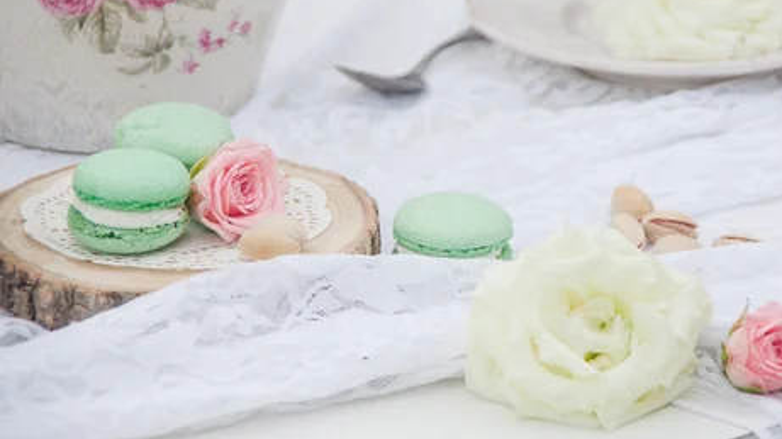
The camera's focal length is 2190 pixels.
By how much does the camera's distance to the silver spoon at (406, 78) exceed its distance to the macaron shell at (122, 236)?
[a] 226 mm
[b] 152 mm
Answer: a
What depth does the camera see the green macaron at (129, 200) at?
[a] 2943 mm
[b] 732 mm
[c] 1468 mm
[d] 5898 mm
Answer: b
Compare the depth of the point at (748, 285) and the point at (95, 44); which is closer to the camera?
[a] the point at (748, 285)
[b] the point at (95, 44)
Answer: a
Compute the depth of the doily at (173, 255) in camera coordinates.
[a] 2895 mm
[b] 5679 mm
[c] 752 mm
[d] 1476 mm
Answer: c
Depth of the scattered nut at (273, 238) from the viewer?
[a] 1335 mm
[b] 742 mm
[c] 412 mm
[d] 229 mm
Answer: b
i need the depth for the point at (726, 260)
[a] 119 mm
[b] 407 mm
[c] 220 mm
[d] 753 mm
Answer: d
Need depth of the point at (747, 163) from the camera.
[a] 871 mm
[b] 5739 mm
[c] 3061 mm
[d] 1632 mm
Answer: a
